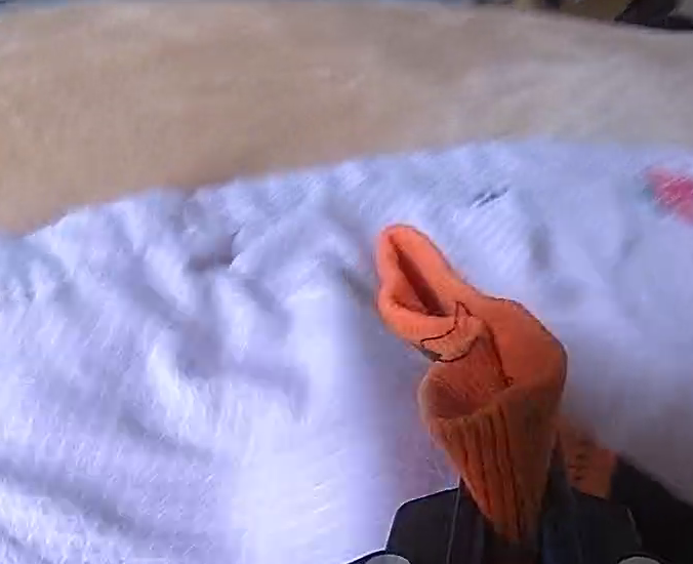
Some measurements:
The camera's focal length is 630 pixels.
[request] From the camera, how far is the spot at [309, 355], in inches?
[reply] 8 inches
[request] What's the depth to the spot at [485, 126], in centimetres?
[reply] 37 centimetres
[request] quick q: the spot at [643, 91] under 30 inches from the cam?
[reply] yep
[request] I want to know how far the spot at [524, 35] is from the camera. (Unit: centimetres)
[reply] 53 centimetres
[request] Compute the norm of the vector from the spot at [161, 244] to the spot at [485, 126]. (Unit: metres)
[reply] 0.23 metres
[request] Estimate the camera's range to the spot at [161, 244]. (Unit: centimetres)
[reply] 22 centimetres
